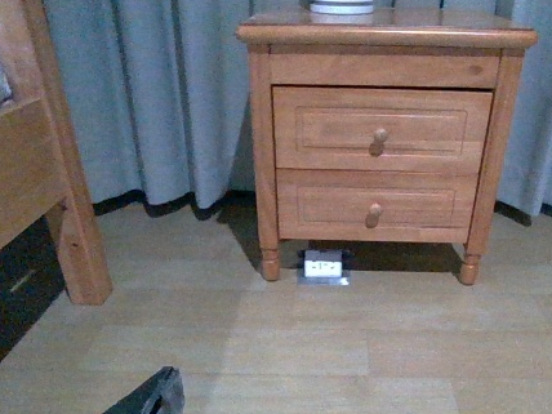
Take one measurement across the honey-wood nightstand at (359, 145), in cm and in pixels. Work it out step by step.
Actual size ≈ 43.2 cm
Edge pixels: (255, 143), (505, 148)
Size in the image = √((505 - 255)² + (148 - 143)²) = 250 px
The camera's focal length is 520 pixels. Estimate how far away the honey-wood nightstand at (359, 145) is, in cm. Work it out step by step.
Distance = focal length · actual size / size in the image = 520 · 43.2 / 250 = 89.9 cm
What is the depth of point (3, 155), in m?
0.69
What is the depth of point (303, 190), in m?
0.93
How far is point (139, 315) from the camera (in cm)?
98.4
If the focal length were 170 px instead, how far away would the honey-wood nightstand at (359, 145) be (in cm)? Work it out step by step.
Distance = focal length · actual size / size in the image = 170 · 43.2 / 250 = 29.4 cm
